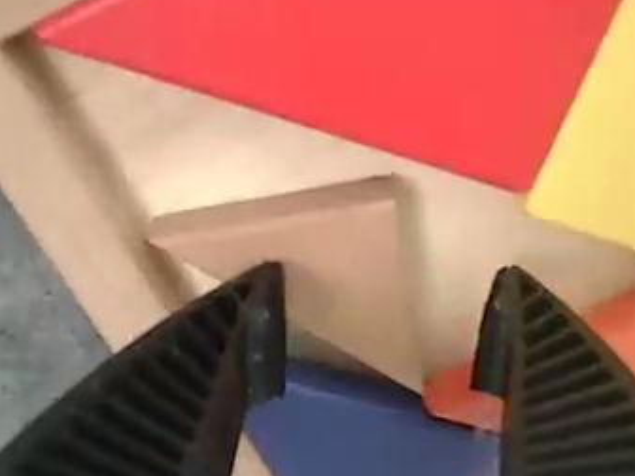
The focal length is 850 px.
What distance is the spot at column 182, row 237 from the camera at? 4.8 inches
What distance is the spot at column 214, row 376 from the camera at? 4.1 inches
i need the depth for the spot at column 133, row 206 4.7 inches
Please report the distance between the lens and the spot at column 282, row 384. 4.7 inches
